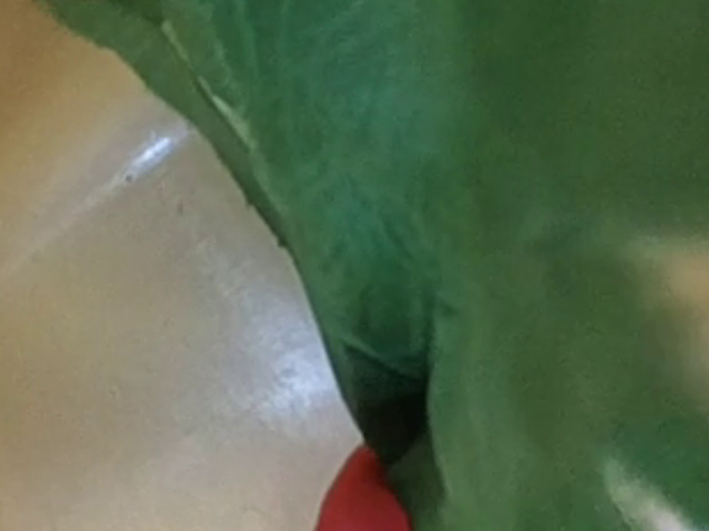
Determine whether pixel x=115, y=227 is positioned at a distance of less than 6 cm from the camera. Nope.
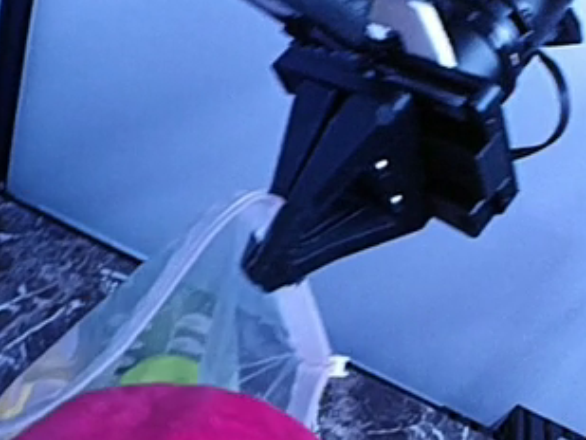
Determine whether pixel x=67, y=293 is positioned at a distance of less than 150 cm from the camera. Yep.
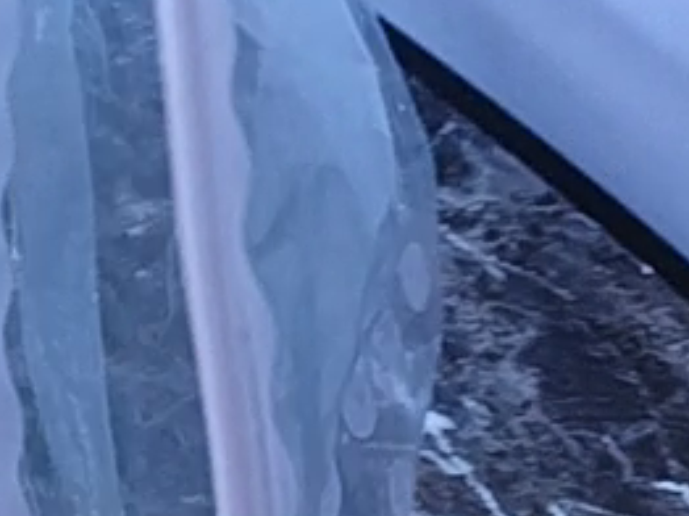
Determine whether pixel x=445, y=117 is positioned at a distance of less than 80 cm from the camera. Yep.
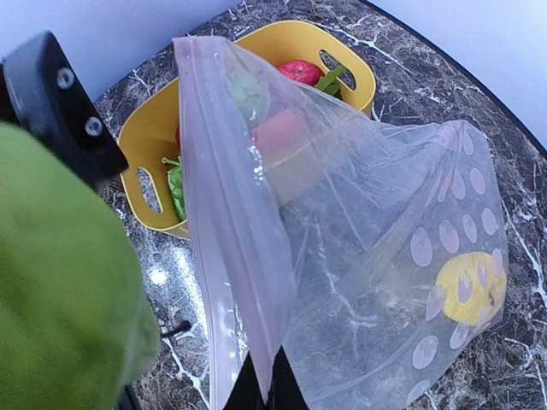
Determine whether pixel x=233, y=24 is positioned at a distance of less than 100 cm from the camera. Yep.
